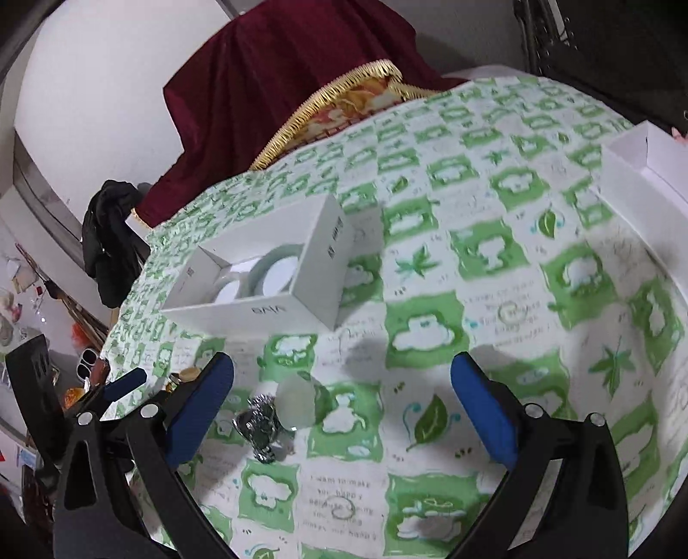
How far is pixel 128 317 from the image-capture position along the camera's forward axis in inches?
15.78

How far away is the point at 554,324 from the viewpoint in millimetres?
98

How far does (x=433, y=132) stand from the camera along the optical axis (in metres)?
0.26

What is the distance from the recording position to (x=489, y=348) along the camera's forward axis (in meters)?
0.11

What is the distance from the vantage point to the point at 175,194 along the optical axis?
0.48 m

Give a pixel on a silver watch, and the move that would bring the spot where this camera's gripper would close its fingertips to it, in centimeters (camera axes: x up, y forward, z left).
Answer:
(258, 424), offset (-4.9, 0.6, 5.1)

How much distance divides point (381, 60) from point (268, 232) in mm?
301

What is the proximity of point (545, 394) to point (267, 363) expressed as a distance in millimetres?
169

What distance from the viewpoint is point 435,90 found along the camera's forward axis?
0.35 metres

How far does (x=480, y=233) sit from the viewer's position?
0.15m

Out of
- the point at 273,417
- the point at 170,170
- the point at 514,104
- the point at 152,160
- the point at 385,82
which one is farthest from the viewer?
the point at 152,160

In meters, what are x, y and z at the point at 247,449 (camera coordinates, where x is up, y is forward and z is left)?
(-0.107, 0.136, 0.060)

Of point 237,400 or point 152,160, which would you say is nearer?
point 237,400

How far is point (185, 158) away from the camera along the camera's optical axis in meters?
0.42

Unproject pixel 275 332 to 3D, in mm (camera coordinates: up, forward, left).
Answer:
(-36, 180, 47)

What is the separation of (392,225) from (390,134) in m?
0.18

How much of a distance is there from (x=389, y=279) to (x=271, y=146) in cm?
40.8

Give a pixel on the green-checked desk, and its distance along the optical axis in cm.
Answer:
[495, 267], 13.4 cm

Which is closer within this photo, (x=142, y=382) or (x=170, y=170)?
(x=142, y=382)
